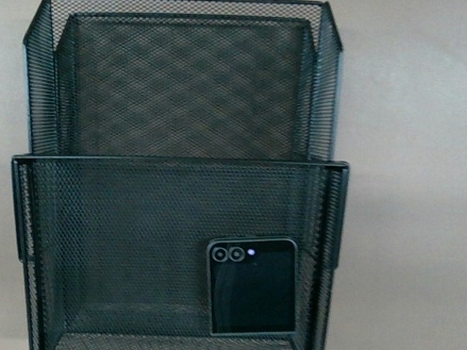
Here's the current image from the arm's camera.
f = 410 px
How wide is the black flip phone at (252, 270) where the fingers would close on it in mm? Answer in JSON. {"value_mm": 70}
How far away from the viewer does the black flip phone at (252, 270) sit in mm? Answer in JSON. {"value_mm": 332}
